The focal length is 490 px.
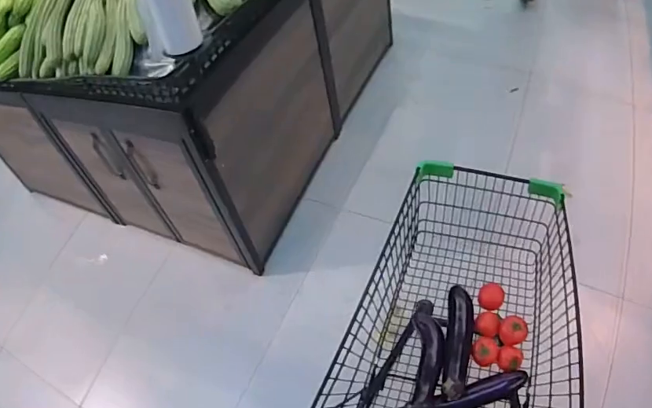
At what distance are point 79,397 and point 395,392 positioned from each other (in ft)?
3.98

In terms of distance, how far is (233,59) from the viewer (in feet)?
4.30

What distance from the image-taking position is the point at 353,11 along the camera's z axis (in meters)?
1.99

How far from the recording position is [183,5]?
920mm

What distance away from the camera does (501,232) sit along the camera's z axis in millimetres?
1147

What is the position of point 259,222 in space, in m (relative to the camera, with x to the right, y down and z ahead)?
(-0.228, 0.063, 1.664)

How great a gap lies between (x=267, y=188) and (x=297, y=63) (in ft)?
1.48

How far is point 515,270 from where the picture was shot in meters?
1.18

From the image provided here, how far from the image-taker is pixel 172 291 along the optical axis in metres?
1.76

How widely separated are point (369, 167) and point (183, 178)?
828mm

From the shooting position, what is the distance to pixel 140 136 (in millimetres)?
1337

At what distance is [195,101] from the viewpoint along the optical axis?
1.20 m

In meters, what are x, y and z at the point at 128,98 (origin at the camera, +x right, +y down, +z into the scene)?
(-0.529, -0.298, 1.217)

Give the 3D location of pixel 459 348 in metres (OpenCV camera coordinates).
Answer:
(0.314, 0.330, 1.064)

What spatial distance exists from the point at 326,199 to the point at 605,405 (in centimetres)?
128.8

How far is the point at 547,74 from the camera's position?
7.248 ft
